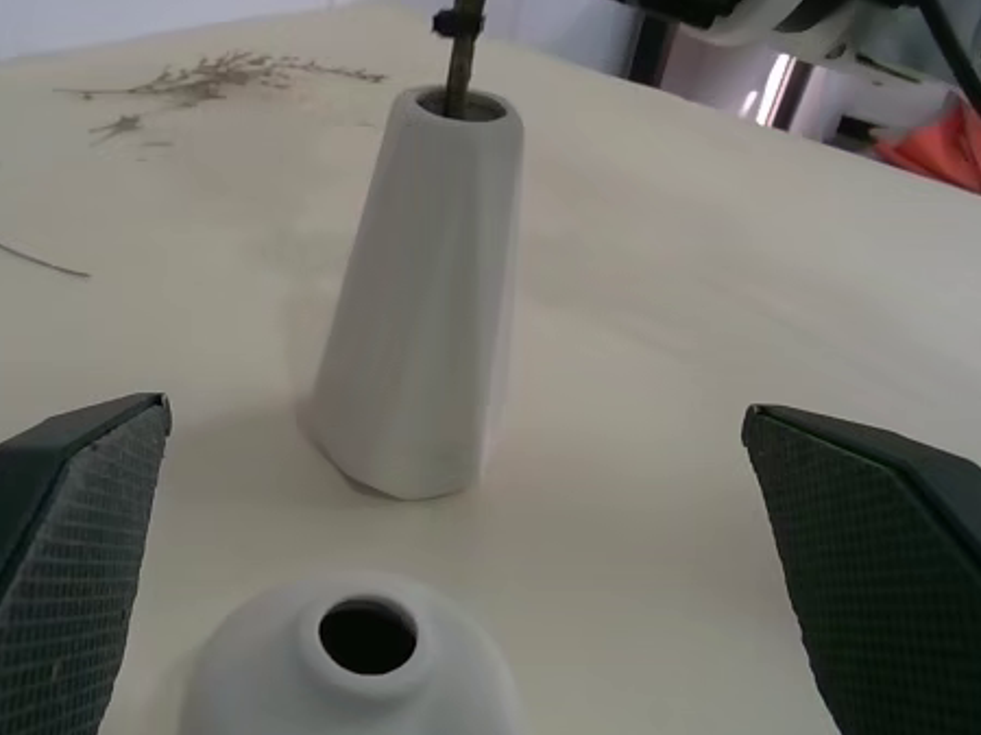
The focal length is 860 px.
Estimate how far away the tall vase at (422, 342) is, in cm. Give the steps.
Real span ≈ 13.9 cm
Endpoints: (383, 491), (488, 97)
Apparent span = √((488 − 383)² + (491 − 97)²) = 408 px
Distance = focal length × real span ÷ apparent span = 860 × 13.9 ÷ 408 = 29.3 cm
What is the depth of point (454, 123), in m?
0.250
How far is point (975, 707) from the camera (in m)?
0.064
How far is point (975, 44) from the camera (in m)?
0.276
